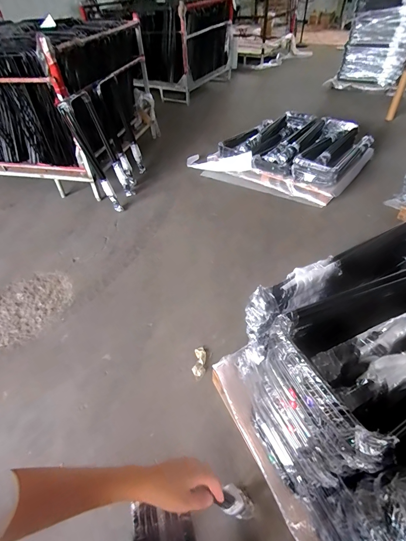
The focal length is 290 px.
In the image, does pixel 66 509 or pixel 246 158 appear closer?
pixel 66 509

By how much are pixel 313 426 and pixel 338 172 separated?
211.0cm

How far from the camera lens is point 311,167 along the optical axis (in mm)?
2316

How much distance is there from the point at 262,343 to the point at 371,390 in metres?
0.407

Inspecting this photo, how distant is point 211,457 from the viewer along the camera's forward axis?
48.14 inches

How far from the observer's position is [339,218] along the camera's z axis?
2266mm

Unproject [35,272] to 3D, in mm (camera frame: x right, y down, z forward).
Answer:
(-1153, 14, 1992)

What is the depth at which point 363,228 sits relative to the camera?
2.092 meters

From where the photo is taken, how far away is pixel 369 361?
71.4 centimetres

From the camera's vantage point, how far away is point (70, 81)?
2155 millimetres

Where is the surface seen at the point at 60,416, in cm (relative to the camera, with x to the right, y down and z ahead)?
(-65.2, 66.9, 132.8)

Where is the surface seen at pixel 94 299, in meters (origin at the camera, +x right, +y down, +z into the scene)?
(-0.691, 0.182, 1.839)

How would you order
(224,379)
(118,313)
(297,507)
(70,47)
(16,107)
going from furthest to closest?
1. (16,107)
2. (70,47)
3. (118,313)
4. (224,379)
5. (297,507)

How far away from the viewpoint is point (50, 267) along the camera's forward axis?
2.019 m

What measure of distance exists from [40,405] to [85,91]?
205.9 cm

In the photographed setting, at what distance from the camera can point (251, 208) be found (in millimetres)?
2609

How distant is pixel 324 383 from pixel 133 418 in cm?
102.6

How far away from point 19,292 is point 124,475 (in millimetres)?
1856

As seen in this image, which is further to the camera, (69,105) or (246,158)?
(246,158)

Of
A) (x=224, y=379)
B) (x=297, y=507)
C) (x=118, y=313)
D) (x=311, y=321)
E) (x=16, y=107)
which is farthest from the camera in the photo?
(x=16, y=107)

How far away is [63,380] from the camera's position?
56.42 inches

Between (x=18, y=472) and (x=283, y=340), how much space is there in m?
0.565

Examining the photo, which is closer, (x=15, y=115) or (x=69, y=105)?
(x=69, y=105)
